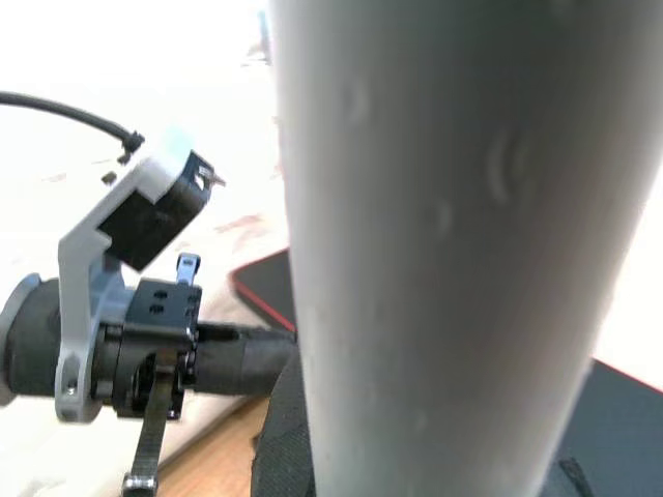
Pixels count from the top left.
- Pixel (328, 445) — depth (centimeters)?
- 7.8 centimeters
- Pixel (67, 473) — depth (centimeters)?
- 65.1 centimeters
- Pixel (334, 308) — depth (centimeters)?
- 6.5 centimeters
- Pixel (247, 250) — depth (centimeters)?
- 95.1 centimeters
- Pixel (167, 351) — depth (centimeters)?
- 18.5 centimeters
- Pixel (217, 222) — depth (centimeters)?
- 87.6 centimeters
